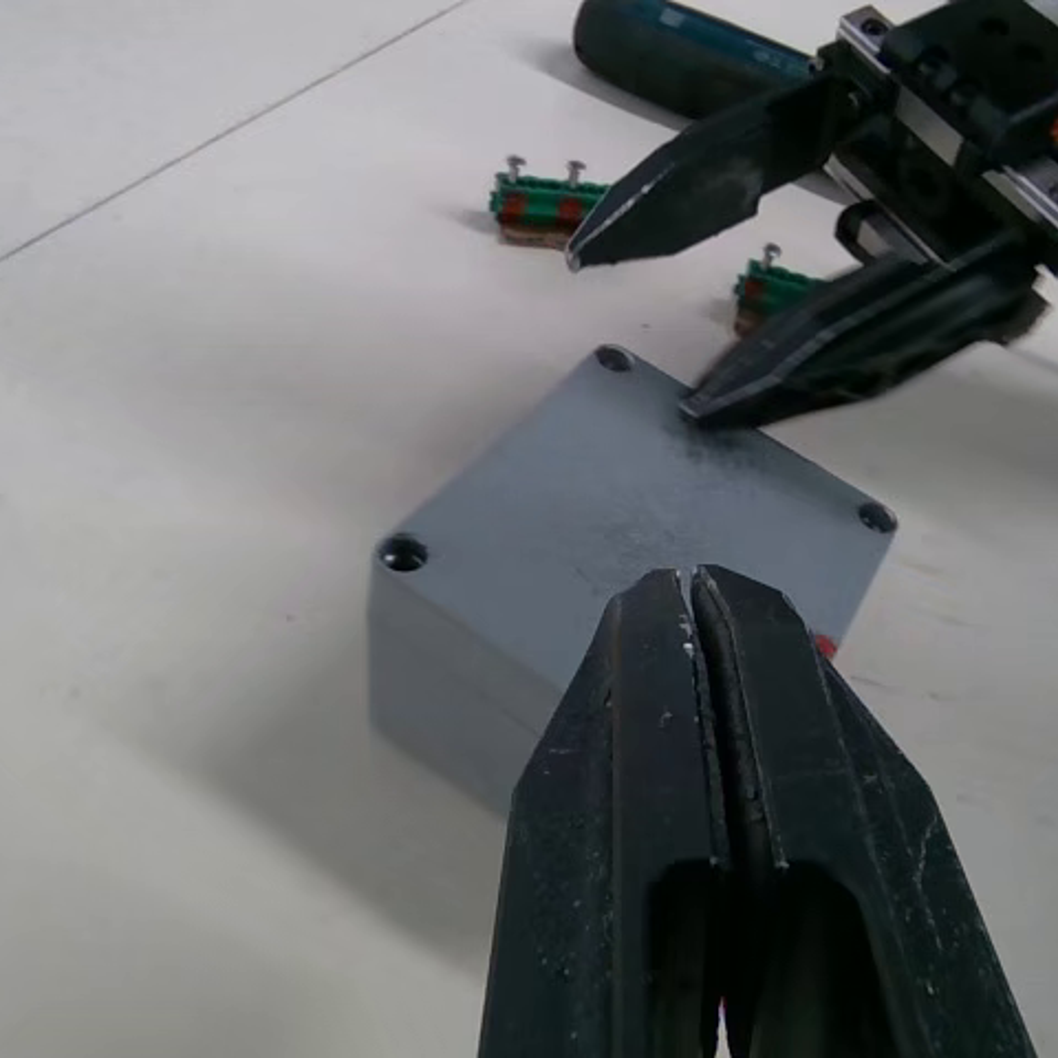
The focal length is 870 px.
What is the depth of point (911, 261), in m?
0.171
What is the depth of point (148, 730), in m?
0.158
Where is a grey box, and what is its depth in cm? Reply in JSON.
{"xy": [450, 686], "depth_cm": 14.3}
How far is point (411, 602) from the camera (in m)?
0.133
